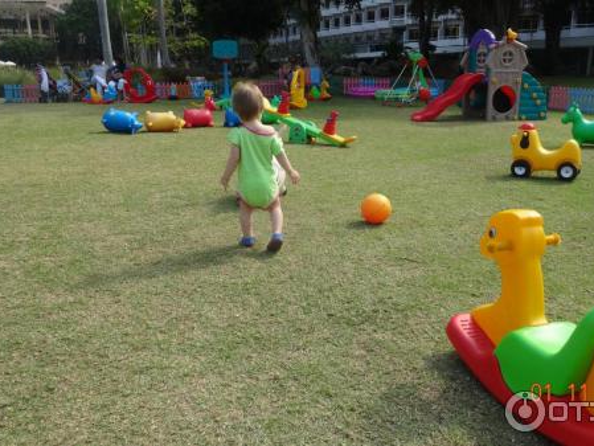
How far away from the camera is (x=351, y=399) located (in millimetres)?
2467

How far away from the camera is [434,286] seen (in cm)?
371

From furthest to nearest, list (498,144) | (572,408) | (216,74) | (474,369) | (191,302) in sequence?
(216,74), (498,144), (191,302), (474,369), (572,408)

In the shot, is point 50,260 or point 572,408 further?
point 50,260

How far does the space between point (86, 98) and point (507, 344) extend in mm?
22608

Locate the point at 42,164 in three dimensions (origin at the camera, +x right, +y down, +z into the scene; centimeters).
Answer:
(-410, -94, 849)

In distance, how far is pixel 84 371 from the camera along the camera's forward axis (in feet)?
8.96

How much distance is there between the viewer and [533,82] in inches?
600

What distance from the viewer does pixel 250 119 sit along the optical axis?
13.9ft

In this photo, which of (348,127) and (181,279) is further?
(348,127)

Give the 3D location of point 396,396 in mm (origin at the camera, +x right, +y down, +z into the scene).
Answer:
(475, 828, 2487)

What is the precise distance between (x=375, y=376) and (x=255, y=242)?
7.45 ft

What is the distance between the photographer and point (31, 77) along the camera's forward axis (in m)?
26.0

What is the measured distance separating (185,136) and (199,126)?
1879mm

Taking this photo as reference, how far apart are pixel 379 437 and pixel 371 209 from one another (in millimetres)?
3126

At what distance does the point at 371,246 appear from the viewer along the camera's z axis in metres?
4.56

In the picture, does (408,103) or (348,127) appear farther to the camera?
(408,103)

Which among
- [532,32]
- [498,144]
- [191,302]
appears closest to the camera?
[191,302]

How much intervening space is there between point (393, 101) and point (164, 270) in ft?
62.0

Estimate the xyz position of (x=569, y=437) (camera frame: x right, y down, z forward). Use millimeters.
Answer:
(1084, 853, 2058)

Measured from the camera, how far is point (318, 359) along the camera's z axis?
2807 mm

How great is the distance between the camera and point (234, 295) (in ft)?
11.8

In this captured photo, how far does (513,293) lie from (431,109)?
1350 centimetres
